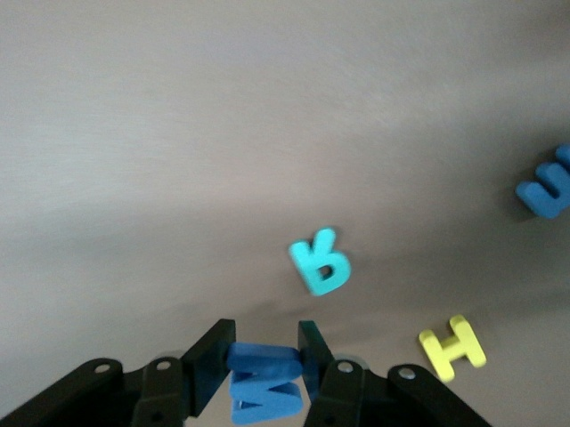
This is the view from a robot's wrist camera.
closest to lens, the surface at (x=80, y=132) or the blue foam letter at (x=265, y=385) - The blue foam letter at (x=265, y=385).
